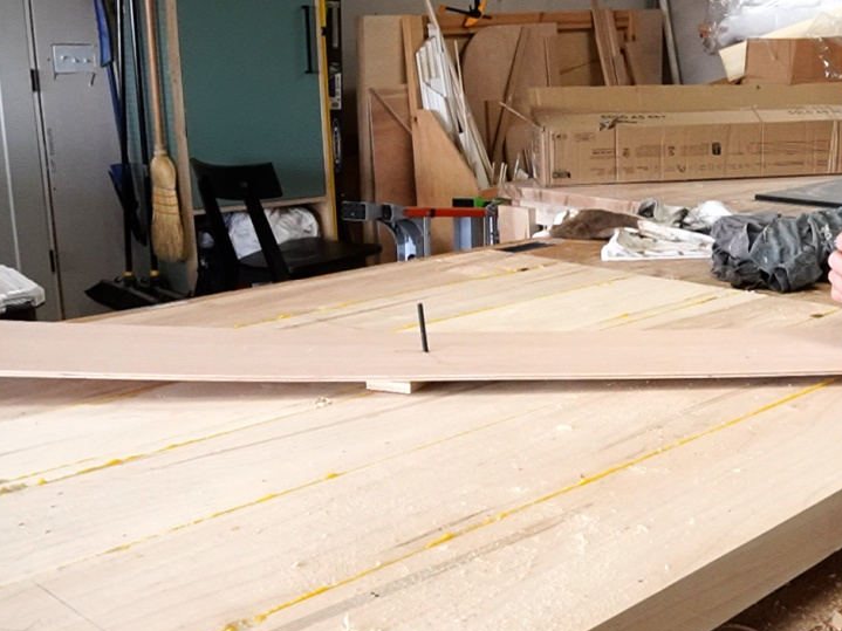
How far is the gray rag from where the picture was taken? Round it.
I'd say 2.2 metres.
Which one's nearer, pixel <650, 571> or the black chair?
Pixel <650, 571>.
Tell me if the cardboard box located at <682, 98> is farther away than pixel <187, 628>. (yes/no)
yes
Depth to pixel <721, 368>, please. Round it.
Roughly 1.8 metres from the viewpoint.
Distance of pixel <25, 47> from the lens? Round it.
3.9 metres from the camera.
